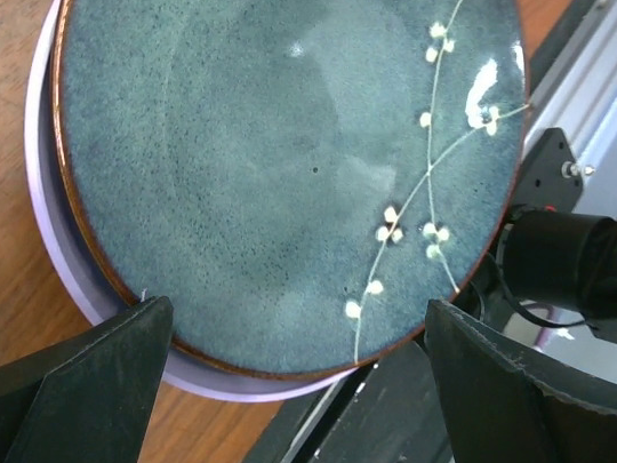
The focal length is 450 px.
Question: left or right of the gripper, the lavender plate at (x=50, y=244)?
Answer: Left.

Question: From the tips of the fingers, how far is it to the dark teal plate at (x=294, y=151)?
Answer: 6.9 cm.

